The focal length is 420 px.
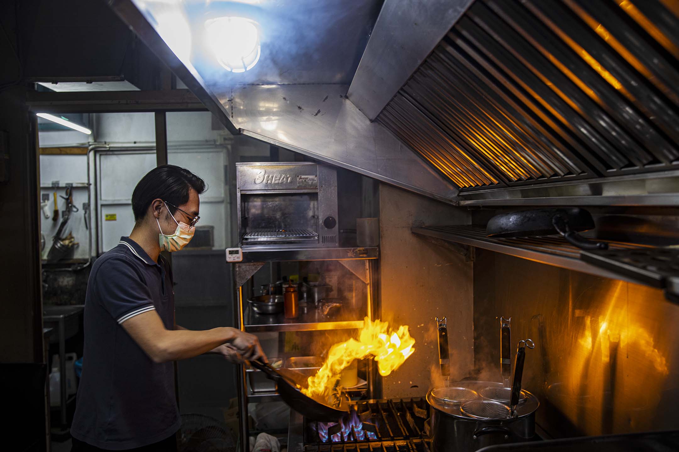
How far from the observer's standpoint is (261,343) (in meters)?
3.90

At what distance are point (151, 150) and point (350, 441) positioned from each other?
409 centimetres

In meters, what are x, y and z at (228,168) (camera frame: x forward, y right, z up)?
(4.78, -1.26, 0.65)

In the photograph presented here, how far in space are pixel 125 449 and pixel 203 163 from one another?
3.57 metres

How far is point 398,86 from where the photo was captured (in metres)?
1.78

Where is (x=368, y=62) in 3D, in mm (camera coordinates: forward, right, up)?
(1866, 130, 724)

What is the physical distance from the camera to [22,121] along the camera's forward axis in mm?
3023

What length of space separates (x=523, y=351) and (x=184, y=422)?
278 cm

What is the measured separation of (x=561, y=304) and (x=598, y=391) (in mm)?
358

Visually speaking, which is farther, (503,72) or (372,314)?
(372,314)

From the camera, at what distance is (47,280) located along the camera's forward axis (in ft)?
15.8

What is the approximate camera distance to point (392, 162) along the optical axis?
2.54m

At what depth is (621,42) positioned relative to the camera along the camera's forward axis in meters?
0.84

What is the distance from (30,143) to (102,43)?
0.89 metres

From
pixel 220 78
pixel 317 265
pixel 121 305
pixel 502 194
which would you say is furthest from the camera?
pixel 317 265

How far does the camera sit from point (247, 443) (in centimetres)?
268

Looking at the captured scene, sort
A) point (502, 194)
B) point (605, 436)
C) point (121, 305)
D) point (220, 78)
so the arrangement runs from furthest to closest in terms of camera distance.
point (220, 78), point (502, 194), point (121, 305), point (605, 436)

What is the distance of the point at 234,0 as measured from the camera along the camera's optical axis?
1688 millimetres

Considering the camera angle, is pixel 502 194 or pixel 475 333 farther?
pixel 475 333

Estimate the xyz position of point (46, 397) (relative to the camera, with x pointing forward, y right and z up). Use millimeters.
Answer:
(2969, -2060, -1207)

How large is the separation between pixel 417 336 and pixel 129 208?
3.79 m

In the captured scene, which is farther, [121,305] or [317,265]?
[317,265]

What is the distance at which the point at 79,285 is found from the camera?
192 inches
